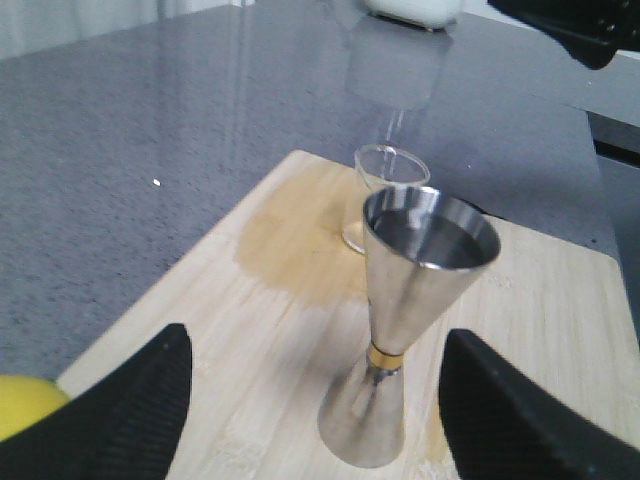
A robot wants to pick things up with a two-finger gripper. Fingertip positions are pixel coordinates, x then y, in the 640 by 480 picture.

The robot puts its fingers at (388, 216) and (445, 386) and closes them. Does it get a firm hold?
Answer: Yes

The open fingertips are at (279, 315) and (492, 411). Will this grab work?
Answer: No

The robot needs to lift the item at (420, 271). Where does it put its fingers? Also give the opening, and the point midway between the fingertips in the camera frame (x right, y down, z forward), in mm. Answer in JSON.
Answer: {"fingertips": [[320, 251], [501, 320]], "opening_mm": 71, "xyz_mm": [33, 24, 185]}

